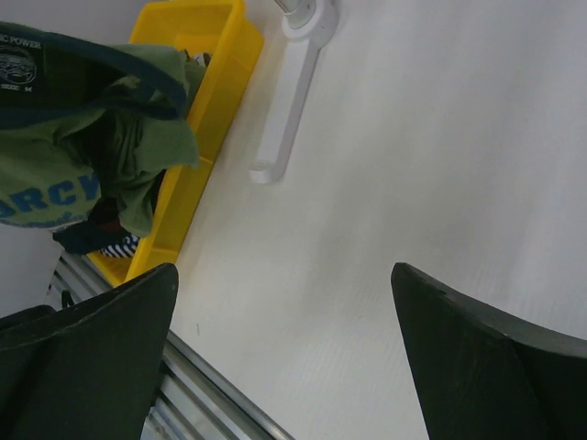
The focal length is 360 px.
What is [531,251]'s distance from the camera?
240mm

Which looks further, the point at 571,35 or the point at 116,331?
the point at 571,35

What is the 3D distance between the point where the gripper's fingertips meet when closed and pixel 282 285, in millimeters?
215

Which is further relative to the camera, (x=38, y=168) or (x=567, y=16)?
(x=38, y=168)

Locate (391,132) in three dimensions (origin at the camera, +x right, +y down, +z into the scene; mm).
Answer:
(87, -81, 321)

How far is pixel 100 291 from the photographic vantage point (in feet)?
1.900

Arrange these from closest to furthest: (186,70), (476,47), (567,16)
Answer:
(567,16) < (476,47) < (186,70)

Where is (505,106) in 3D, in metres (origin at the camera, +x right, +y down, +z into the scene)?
(0.160, -0.088, 0.267)

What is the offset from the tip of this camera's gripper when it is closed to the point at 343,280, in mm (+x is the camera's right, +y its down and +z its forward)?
(48, 31, 172)

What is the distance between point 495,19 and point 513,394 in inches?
12.35

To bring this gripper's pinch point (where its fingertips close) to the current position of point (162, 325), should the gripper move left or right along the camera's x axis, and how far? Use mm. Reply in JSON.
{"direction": "left", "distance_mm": 44}

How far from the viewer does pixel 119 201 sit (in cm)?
40.2

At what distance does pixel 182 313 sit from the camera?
0.443 metres

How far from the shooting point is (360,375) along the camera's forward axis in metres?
0.294

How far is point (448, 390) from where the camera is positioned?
0.323 ft

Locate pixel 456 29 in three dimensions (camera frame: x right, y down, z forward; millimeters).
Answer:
(139, -165, 303)

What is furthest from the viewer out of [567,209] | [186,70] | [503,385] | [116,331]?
[186,70]

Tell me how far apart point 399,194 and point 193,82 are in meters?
0.294

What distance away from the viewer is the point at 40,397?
6.7 centimetres

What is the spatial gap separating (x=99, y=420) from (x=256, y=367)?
288 millimetres

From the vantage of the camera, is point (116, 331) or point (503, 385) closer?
point (503, 385)

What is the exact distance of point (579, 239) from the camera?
226mm

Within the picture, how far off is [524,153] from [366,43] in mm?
189

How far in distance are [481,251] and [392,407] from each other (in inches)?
5.36

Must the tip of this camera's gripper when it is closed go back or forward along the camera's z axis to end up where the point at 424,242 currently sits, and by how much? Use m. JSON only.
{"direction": "forward", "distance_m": 0.135}

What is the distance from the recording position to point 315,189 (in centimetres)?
35.9

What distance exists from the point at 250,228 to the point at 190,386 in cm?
19.6
